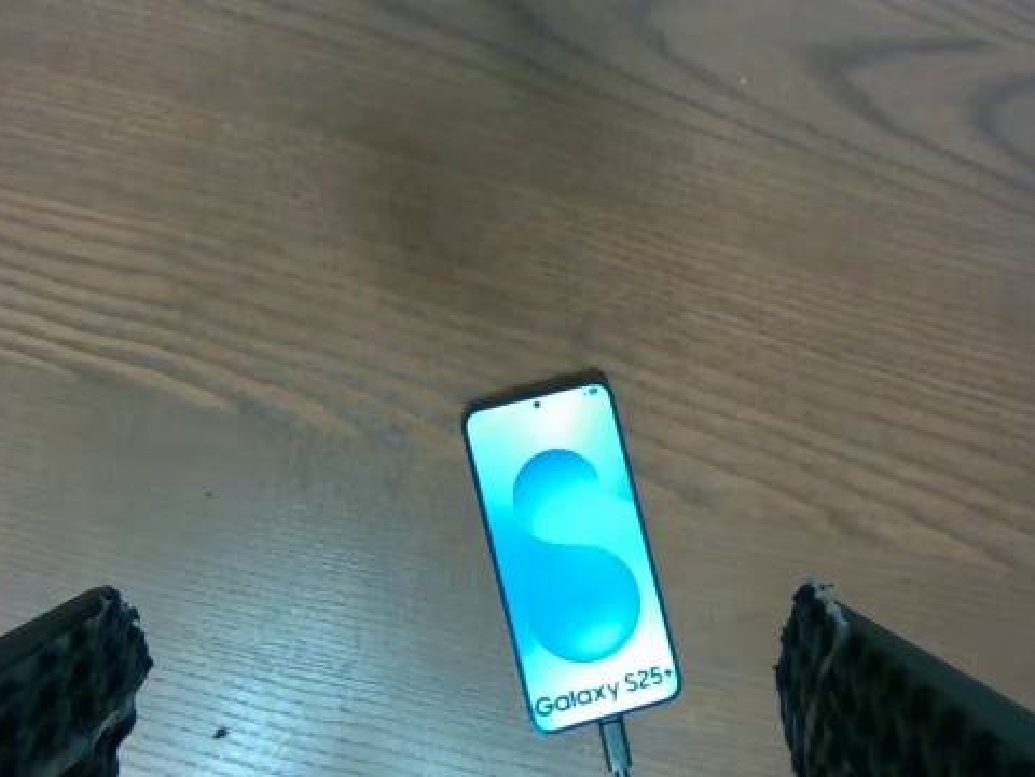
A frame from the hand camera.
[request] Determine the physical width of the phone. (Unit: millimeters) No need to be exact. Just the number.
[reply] 74
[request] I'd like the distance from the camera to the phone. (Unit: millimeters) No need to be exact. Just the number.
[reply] 335
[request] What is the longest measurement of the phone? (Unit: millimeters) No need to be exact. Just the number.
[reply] 162
